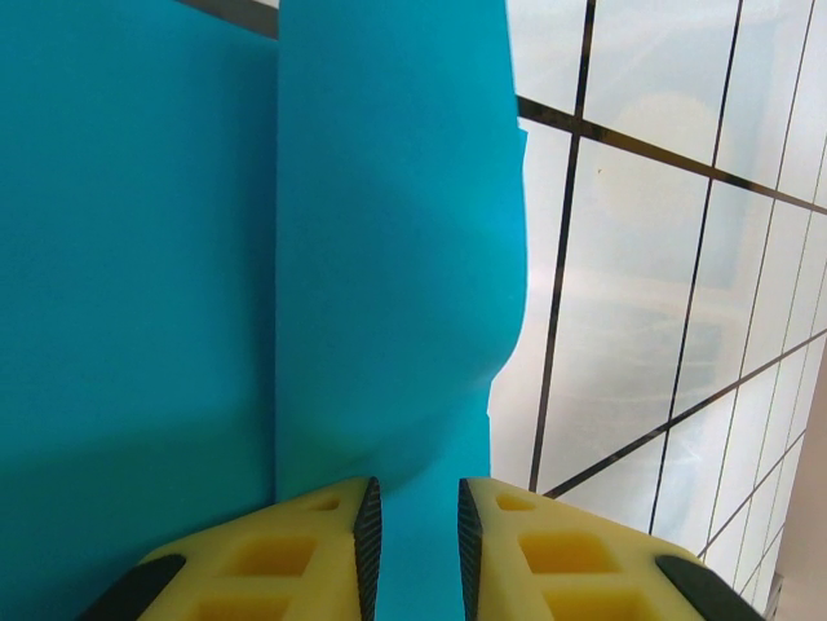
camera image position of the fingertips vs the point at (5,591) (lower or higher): higher
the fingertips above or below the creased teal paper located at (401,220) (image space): below
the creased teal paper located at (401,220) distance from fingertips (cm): 5.0
